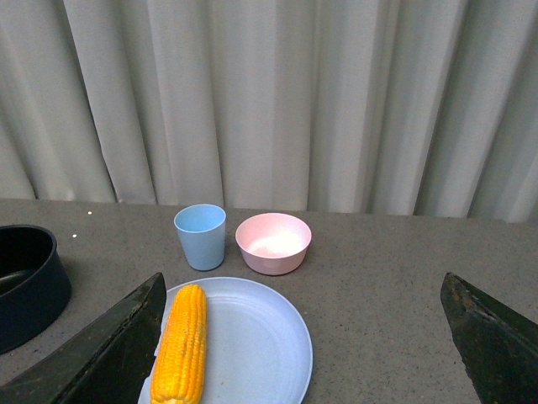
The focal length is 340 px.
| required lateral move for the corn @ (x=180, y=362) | left |
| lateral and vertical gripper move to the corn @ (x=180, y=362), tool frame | left 3.8 inches; down 9.1 inches |
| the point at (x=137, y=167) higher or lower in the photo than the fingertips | higher |
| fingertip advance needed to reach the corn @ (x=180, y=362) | 5.2 inches |
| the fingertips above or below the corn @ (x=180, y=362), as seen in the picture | above |
